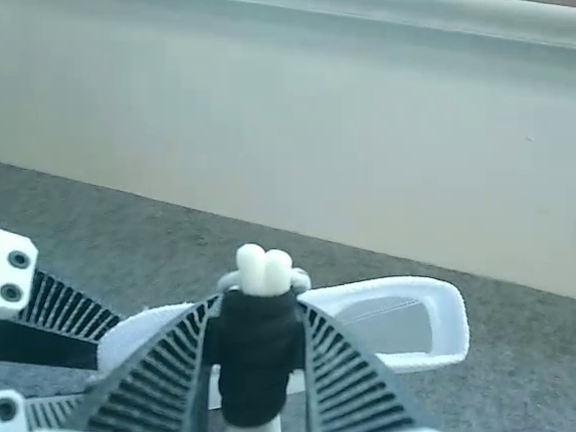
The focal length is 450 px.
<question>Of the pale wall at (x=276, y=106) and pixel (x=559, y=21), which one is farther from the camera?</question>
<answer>The pale wall at (x=276, y=106).</answer>
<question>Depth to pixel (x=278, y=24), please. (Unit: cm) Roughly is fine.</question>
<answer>~45 centimetres.</answer>
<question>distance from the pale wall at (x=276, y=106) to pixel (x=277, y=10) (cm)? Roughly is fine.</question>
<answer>~9 centimetres.</answer>
